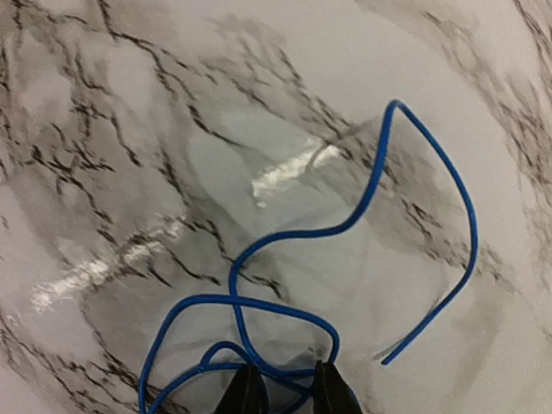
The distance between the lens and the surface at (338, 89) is 10 centimeters.
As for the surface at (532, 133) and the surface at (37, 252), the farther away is the surface at (532, 133).
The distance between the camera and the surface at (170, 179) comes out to 9 centimeters.
